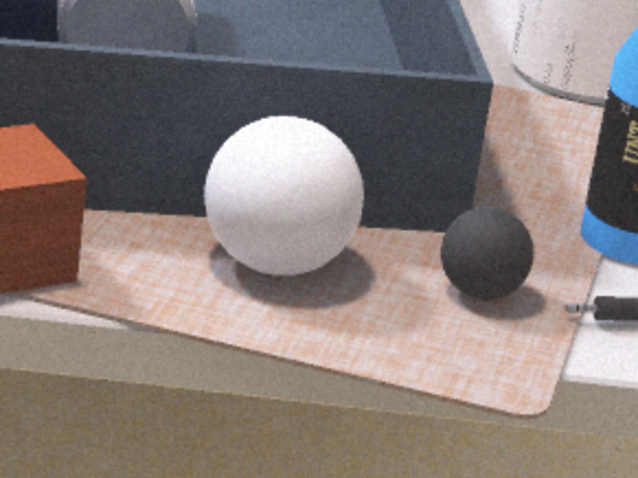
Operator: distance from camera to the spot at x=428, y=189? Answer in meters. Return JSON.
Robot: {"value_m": 0.992}
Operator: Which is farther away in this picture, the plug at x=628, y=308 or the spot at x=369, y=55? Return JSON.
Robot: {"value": "spot at x=369, y=55"}
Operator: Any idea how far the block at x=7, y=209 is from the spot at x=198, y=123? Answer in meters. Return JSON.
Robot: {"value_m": 0.112}
